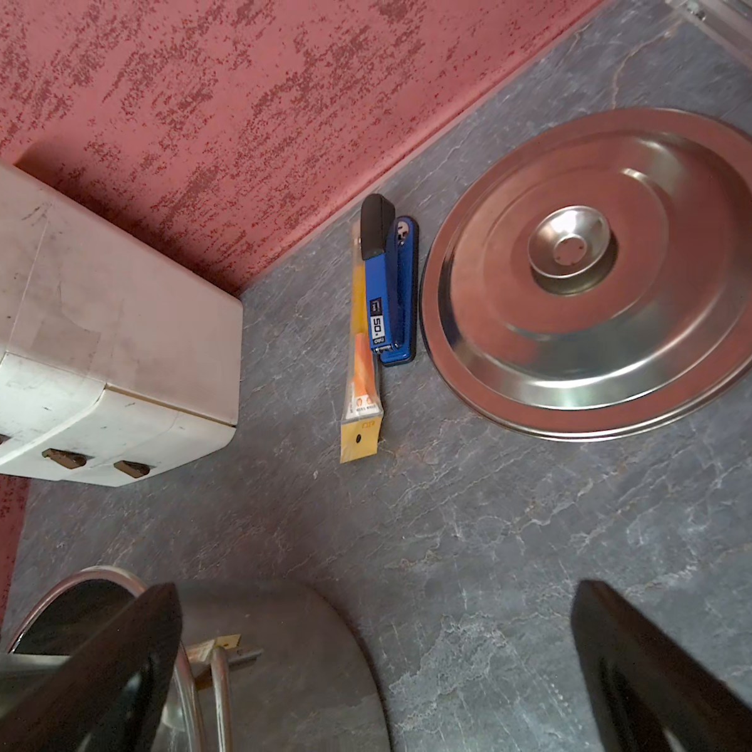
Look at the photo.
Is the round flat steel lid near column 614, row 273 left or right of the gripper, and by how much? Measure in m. right: 0.172 metres
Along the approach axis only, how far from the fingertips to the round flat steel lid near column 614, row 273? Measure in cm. ~23.6 centimetres
